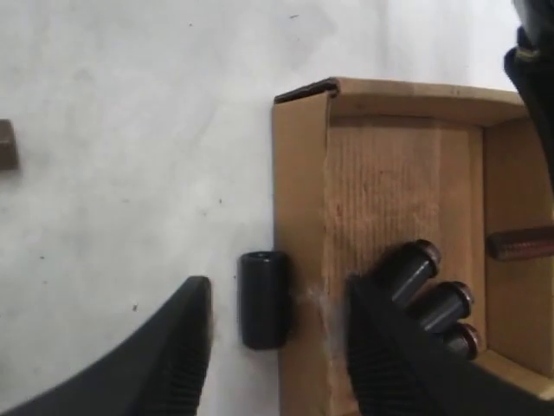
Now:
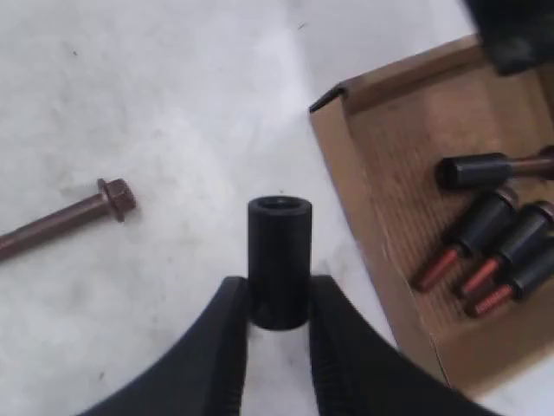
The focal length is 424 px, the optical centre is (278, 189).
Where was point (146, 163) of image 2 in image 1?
[50, 112]
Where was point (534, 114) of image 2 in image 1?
[471, 187]
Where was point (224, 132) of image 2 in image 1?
[169, 105]
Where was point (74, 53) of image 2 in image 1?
out of view
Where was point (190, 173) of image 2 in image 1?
[108, 144]
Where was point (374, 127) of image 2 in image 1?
[334, 154]
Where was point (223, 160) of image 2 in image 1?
[157, 140]
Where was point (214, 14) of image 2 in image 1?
out of view
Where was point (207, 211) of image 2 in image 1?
[117, 198]
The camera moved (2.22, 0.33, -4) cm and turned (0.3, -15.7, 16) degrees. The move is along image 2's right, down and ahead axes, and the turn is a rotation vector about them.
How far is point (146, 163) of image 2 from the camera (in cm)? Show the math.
Same point in image 1: (50, 112)
Lens distortion: small
Without the rotation = (50, 112) rotated by (-0.3, 15.7, -16) degrees = (172, 166)
Shift in x = 172 − 146 = 26 px
Pixels from centre = 172 − 278 = -106 px
Depth = (focal length × move right − pixels from centre × move ahead) / shift = (424 × 2.22 − (-106) × (-4)) / 26 = (941.28 − 424) / 26 = 517.28 / 26 = 19.9 cm
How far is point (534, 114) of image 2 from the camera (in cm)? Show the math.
Same point in image 1: (471, 187)
Lens distortion: small
Without the rotation = (471, 187) rotated by (-0.3, 15.7, -16) degrees = (624, 108)
Shift in x = 624 − 534 = 90 px
Pixels from centre = 624 − 278 = 346 px
Depth = (focal length × move right − pixels from centre × move ahead) / shift = (424 × 2.22 − 346 × (-4)) / 90 = (941.28 − (-1384)) / 90 = 2325.28 / 90 = 25.8 cm
